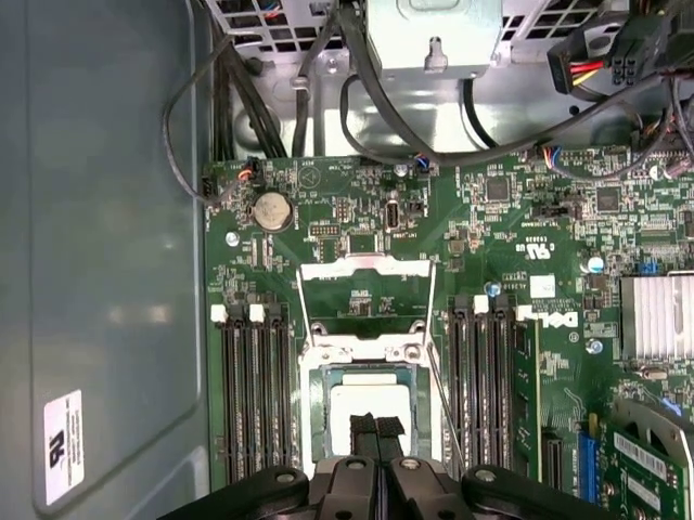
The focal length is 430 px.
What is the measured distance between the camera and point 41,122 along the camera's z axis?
128mm

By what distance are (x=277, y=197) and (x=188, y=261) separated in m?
0.058

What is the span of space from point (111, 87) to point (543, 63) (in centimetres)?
22.5

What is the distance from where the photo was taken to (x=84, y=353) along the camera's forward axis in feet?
0.468

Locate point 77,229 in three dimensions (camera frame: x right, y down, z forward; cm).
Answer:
(-9.0, -1.2, 14.1)

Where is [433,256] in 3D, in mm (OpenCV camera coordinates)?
(47, -5, 233)

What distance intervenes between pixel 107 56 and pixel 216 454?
0.661 feet

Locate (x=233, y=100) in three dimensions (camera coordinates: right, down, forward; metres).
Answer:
(-0.068, -0.099, 0.256)

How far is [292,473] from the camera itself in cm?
10.4

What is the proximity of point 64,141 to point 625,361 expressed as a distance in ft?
0.891

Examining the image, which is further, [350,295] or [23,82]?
[350,295]

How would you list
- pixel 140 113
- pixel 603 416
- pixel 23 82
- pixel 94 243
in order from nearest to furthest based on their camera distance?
pixel 23 82 < pixel 94 243 < pixel 140 113 < pixel 603 416

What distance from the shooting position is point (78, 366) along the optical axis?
0.457 feet

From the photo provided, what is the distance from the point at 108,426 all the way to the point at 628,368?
0.810 feet

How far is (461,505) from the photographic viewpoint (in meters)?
0.087

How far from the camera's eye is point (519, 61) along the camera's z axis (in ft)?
0.808

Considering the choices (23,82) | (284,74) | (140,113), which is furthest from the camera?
(284,74)

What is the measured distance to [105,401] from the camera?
0.153 metres

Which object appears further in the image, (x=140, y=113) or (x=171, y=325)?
(x=171, y=325)

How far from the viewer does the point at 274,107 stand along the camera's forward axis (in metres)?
0.257

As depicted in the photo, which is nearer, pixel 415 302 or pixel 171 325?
pixel 171 325

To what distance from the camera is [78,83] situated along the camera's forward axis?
145mm

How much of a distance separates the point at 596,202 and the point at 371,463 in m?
0.194
